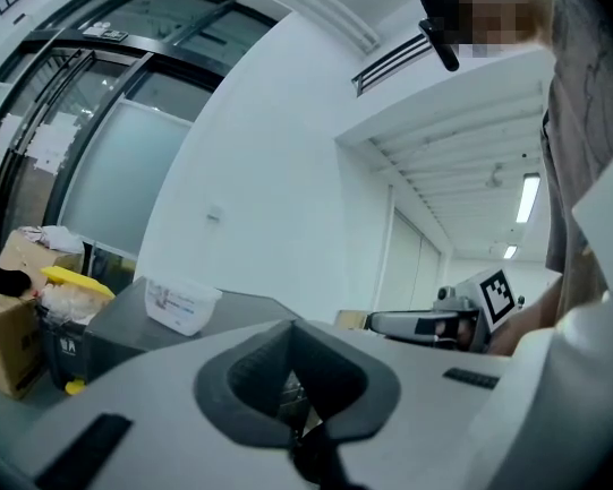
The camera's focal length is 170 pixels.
**Question:** Tell me the distance from the viewpoint to the point at (x=201, y=165).
**Answer:** 0.91 m

**Question:** which of the point at (x=439, y=246) and the point at (x=272, y=155) does the camera see from farther away
**Answer:** the point at (x=439, y=246)

**Question:** Check whether the distance from the camera to the point at (x=386, y=190) is below 1 m. Answer yes or no.
**Answer:** no

**Question:** If you stretched a string from the point at (x=286, y=241) straight to the point at (x=439, y=246), how long would it be?
**Answer:** 4.55 m

**Question:** Taking depth into account, what's the distance between the point at (x=278, y=200) and the point at (x=272, y=155)?
**Answer:** 0.36 m

**Question:** Pick the nearer of the point at (x=286, y=241) and the point at (x=416, y=238).
**Answer:** the point at (x=286, y=241)

**Question:** Estimate the camera's range to the point at (x=278, y=200).
**Answer:** 1.24 m

